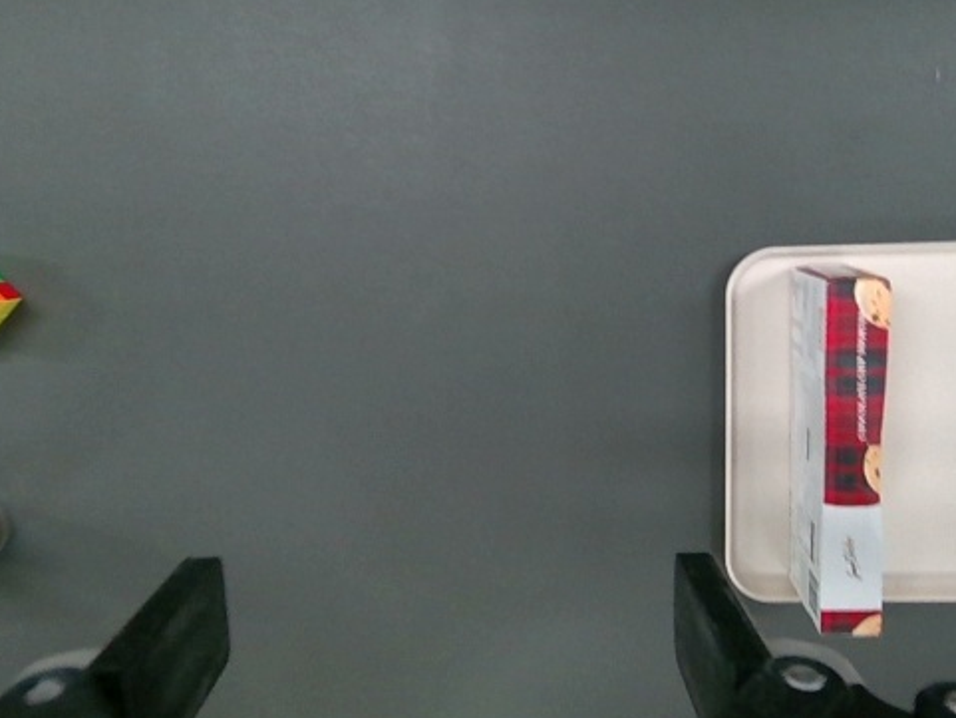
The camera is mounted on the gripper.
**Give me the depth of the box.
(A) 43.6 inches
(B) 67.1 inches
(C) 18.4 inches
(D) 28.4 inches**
C

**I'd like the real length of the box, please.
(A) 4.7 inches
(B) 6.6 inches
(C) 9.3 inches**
C

